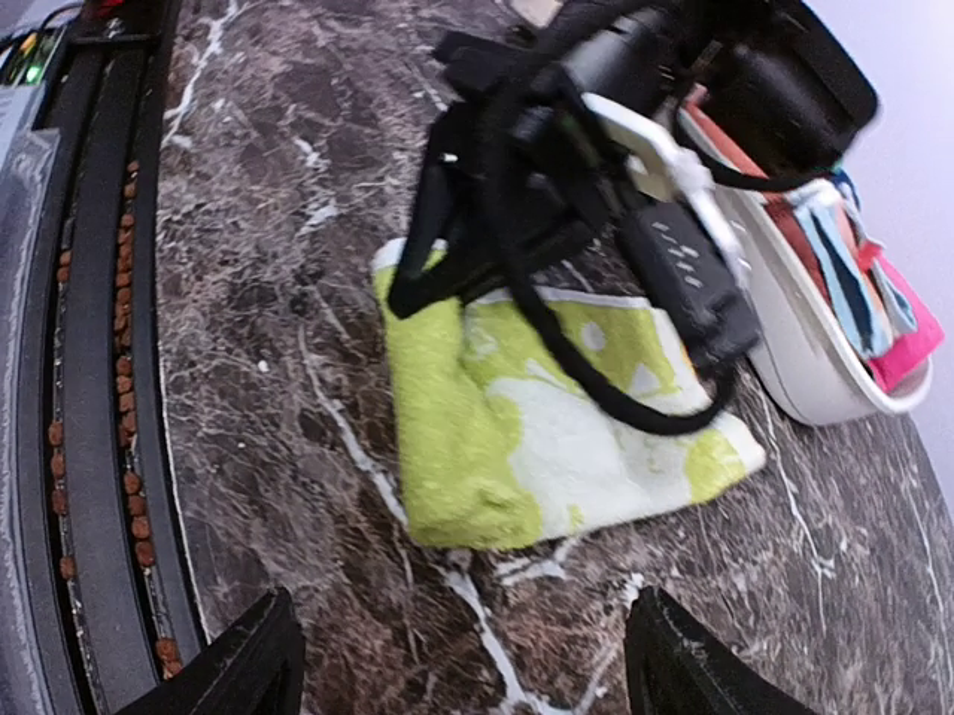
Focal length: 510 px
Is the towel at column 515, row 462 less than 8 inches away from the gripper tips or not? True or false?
true
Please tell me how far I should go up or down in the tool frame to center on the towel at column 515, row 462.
1.2 inches down
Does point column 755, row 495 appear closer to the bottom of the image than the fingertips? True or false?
false
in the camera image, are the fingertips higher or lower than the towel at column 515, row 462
lower
